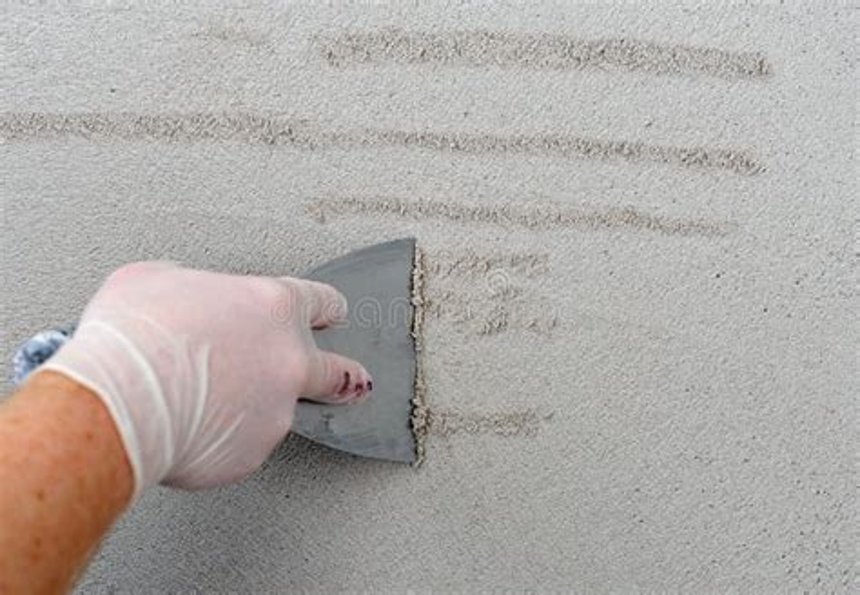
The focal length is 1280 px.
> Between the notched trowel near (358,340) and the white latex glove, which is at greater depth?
The notched trowel is the more distant one.
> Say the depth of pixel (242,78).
It's 660 mm away.
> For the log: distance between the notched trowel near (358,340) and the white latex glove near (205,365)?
136 mm or so.
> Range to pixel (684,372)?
636 mm from the camera.
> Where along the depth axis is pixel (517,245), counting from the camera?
646 mm, roughly.
